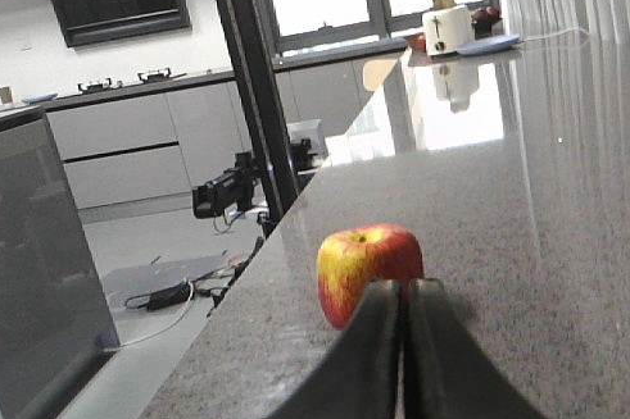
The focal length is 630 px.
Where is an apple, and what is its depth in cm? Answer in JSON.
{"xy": [356, 256], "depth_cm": 39.3}
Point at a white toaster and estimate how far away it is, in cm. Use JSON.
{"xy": [447, 27], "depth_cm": 232.4}
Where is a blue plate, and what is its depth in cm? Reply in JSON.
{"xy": [477, 45], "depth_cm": 219.5}
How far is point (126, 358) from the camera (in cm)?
234.8
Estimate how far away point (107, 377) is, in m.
2.234
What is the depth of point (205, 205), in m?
2.289
